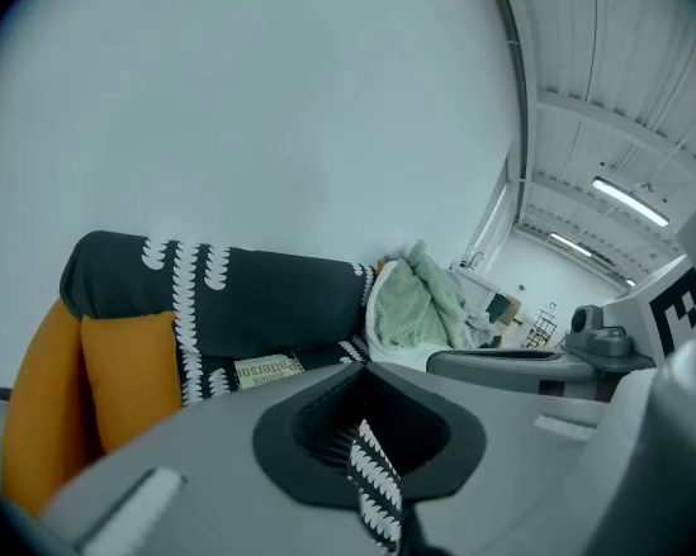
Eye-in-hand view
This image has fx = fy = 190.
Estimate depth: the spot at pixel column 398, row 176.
0.63 meters.
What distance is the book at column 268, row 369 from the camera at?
0.44 meters.
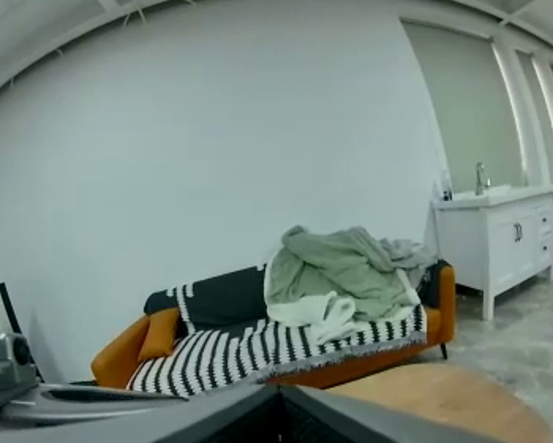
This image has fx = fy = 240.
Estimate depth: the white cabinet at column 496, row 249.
1.17 meters.
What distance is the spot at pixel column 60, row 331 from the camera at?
1.31 meters.
